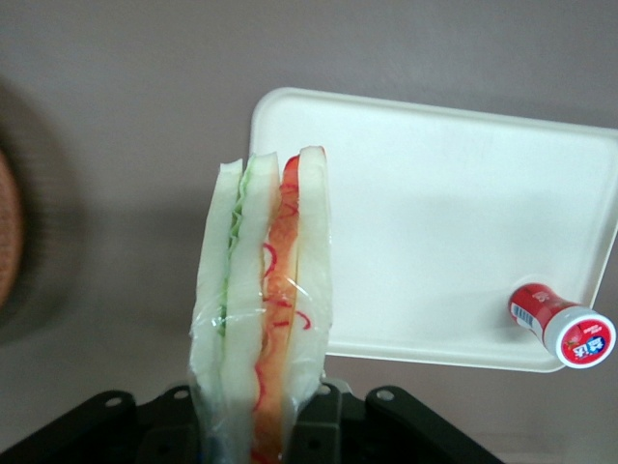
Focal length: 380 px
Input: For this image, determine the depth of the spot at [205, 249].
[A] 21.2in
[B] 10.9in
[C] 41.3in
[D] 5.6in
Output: D
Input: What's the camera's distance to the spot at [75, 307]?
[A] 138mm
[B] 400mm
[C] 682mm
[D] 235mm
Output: B
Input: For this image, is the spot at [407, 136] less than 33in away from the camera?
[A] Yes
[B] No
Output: A
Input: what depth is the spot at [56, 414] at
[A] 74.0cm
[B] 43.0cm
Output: B
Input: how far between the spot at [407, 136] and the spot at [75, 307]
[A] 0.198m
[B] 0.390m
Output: B
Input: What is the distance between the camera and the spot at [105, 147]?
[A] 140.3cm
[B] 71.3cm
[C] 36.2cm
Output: C
